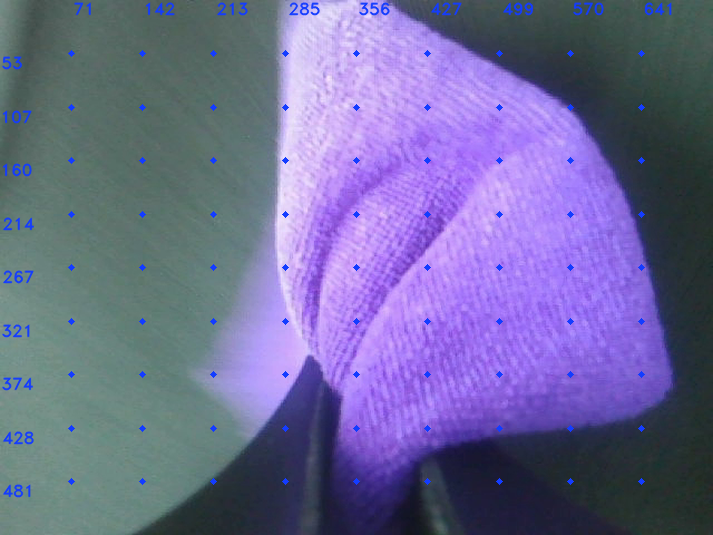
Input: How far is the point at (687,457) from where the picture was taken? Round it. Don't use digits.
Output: sixteen centimetres
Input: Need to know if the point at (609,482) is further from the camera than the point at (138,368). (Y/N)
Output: N
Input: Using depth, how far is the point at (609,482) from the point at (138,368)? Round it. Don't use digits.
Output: twenty-one centimetres
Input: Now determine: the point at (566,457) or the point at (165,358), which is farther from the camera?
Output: the point at (165,358)
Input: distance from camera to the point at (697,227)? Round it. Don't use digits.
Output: sixteen centimetres
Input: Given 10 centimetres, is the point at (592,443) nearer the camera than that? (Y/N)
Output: N
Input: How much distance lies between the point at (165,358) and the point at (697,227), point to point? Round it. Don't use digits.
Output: twenty-two centimetres
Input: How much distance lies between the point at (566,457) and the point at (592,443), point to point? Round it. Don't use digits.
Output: one centimetre
